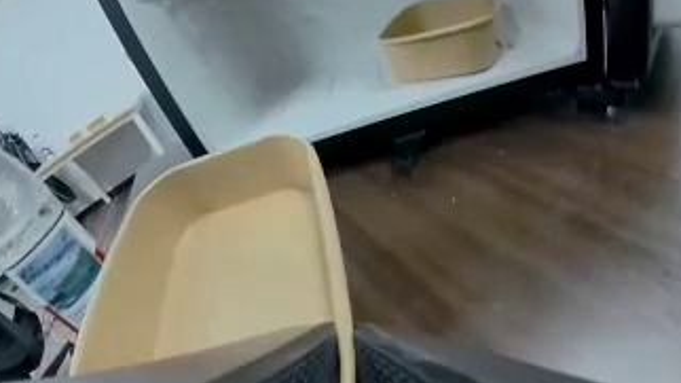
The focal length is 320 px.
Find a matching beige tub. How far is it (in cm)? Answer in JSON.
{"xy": [440, 32], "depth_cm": 25.1}
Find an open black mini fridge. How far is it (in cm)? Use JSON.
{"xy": [250, 28], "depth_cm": 43.4}
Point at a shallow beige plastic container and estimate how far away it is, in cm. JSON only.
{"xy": [210, 271], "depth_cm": 16.7}
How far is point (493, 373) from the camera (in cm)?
7.1
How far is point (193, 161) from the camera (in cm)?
18.0
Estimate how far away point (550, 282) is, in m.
0.164
